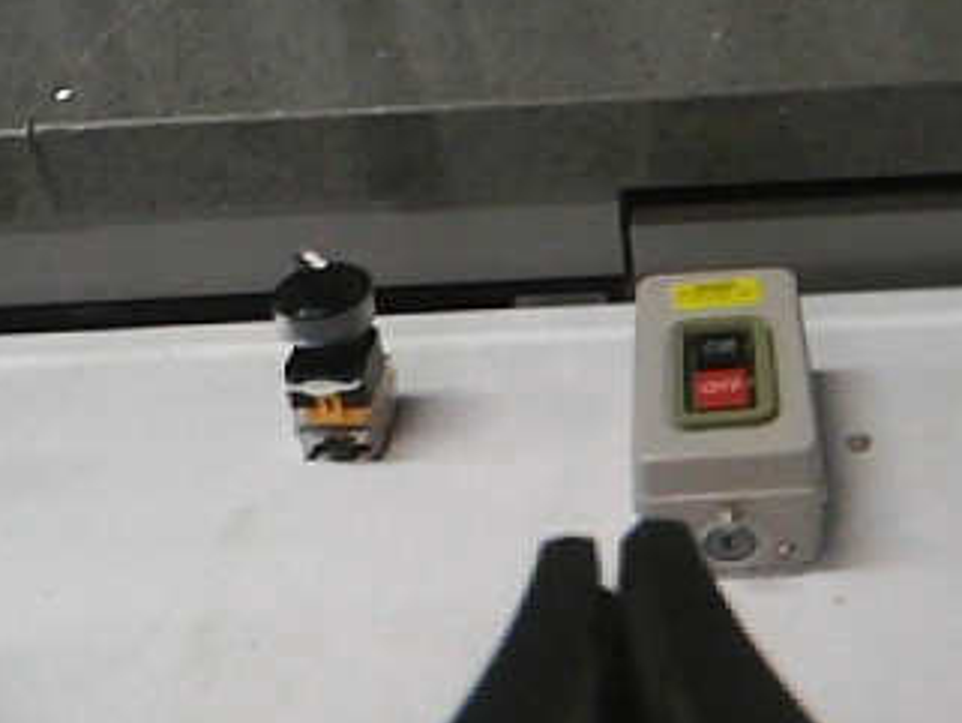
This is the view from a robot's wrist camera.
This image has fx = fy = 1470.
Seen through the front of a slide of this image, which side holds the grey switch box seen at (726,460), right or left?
right
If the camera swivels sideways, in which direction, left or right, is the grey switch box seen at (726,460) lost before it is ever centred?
left
